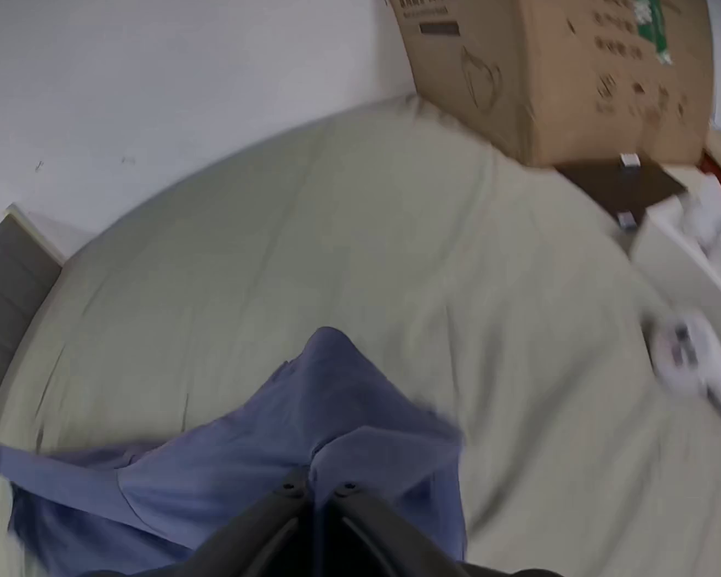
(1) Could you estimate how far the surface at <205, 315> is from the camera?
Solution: Looks like 36.0 centimeters.
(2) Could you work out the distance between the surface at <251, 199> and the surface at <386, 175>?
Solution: I'd say 25.5 centimeters.
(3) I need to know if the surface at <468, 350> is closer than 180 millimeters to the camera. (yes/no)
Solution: no
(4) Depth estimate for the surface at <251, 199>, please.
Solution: Roughly 55.6 centimeters.
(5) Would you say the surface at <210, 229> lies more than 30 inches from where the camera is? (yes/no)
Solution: no
